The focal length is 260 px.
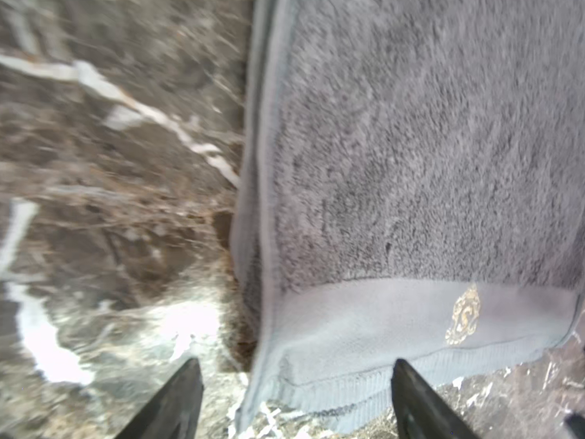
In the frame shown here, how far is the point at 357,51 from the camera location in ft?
0.405

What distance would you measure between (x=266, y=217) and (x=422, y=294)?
113 millimetres

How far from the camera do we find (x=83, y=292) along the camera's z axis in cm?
10.9

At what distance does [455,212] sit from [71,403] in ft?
0.723

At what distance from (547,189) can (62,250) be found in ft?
1.052

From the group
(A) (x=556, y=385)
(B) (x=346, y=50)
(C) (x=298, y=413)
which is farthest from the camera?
(A) (x=556, y=385)

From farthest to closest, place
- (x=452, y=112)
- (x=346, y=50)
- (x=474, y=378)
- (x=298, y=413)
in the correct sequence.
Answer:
1. (x=474, y=378)
2. (x=298, y=413)
3. (x=452, y=112)
4. (x=346, y=50)

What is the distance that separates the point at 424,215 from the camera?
0.153m

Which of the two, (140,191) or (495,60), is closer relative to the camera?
(140,191)

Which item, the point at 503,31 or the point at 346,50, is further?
the point at 503,31

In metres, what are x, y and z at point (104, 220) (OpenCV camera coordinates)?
(-0.077, 0.000, 0.108)

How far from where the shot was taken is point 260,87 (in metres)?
0.121

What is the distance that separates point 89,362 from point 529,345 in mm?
379

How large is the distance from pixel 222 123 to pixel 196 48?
1.16 inches

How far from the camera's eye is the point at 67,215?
0.338ft

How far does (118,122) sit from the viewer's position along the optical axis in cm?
10.5

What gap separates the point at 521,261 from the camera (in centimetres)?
21.9

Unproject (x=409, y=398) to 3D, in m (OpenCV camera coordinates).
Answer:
(0.035, 0.050, 0.078)

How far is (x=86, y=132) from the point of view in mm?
102

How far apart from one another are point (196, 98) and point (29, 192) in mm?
70

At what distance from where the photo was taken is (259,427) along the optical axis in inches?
6.25

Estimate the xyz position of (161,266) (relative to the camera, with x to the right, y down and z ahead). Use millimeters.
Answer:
(-60, 20, 120)

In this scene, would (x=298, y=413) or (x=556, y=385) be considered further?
(x=556, y=385)
